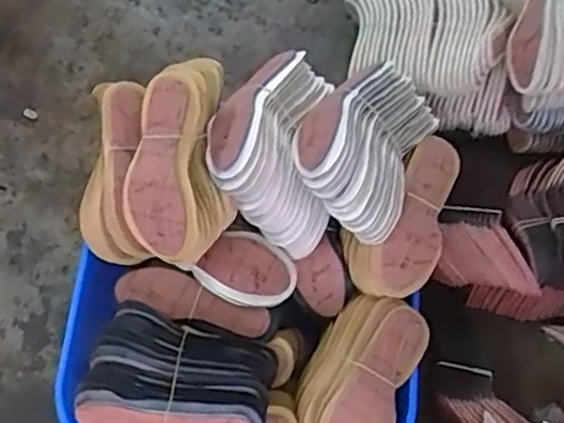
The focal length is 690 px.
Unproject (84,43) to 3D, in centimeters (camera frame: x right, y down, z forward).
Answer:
(-41.5, -35.4, 146.8)

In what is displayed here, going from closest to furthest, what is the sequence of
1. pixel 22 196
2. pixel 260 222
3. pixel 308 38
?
pixel 260 222, pixel 22 196, pixel 308 38

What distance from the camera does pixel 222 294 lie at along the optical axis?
103.2cm

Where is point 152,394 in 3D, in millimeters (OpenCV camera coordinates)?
(-166, 235, 894)

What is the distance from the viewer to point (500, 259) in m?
1.11

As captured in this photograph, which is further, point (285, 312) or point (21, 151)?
point (21, 151)

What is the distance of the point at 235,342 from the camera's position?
1.01 meters

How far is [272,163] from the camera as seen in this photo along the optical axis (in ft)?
3.19

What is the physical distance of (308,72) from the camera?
41.96 inches

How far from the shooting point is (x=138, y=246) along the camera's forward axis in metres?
1.04

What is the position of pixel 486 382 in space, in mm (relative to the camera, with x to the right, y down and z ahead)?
(323, 271, 1094)

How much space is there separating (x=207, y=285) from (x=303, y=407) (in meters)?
0.23

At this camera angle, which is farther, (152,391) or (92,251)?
(92,251)

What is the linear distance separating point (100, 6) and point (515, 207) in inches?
38.08

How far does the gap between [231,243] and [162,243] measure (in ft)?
0.41

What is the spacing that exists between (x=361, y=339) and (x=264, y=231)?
214 millimetres

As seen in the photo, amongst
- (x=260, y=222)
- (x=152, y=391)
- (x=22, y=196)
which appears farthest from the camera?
(x=22, y=196)

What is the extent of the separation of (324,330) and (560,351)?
41.3cm

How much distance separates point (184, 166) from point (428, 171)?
370 mm

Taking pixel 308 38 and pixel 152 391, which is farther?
pixel 308 38

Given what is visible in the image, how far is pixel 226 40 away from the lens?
146.4 cm

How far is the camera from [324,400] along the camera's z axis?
3.138ft

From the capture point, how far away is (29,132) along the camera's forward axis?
1357mm
